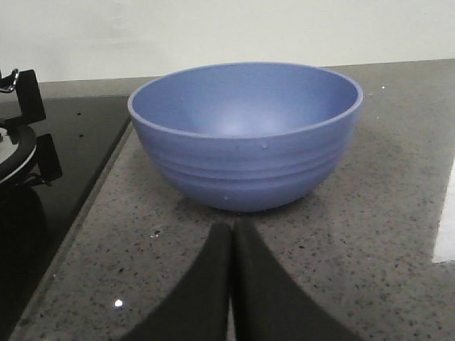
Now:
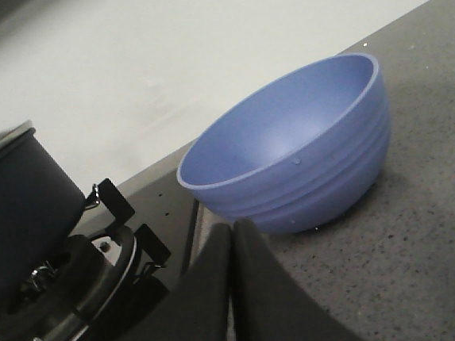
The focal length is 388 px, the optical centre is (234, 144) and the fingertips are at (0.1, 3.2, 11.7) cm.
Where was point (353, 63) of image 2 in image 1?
[337, 85]
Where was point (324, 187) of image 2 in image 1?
[271, 179]
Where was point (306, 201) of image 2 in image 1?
[249, 185]
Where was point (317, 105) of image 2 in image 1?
[282, 106]
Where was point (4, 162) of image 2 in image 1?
out of view
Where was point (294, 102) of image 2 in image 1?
[263, 92]
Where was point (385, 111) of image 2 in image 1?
[347, 140]
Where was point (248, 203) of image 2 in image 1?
[197, 163]
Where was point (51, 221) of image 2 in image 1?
out of view
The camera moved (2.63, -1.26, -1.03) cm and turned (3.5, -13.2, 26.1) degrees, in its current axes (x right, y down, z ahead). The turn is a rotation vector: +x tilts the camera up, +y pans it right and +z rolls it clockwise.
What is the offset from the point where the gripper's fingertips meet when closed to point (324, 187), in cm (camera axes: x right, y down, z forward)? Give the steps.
In image 1: (271, 179)
Lens distortion: small
Without the rotation = (271, 179) rotated by (-3.5, 13.2, -26.1) degrees = (380, 163)
Shift in x = 380 - 324 = 56 px
Pixels from centre = 380 - 234 = 146 px
Depth = (focal length * move right - pixels from centre * move ahead) / shift = (388 * 2.63 - 146 * (-1.03)) / 56 = (1020.44 - (-150.38)) / 56 = 1170.82 / 56 = 20.9 cm
Right of the camera = (x - centre x) * depth / focal length = (324 - 234) * 20.9 / 388 = 4.8 cm
Down from the camera = (y - centre y) * depth / focal length = (187 - 144) * 20.9 / 388 = 2.3 cm
Offset = (right, down, depth) - fingertips = (4.8, 2.3, 20.9) - (0.1, 3.2, 11.7) = (4.7, -0.9, 9.2) cm
Between the fingers? no
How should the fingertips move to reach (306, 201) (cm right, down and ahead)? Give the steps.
In image 1: (249, 185)
Lens distortion: small
Without the rotation = (249, 185) rotated by (-3.5, 13.2, -26.1) degrees = (361, 179)
Shift in x = 361 - 306 = 55 px
Pixels from centre = 361 - 234 = 127 px
Depth = (focal length * move right - pixels from centre * move ahead) / shift = (388 * 2.63 - 127 * (-1.03)) / 55 = (1020.44 - (-130.81)) / 55 = 1151.25 / 55 = 20.9 cm
Right of the camera = (x - centre x) * depth / focal length = (306 - 234) * 20.9 / 388 = 3.9 cm
Down from the camera = (y - centre y) * depth / focal length = (201 - 144) * 20.9 / 388 = 3.1 cm
Offset = (right, down, depth) - fingertips = (3.9, 3.1, 20.9) - (0.1, 3.2, 11.7) = (3.8, -0.1, 9.2) cm
Between the fingers? no
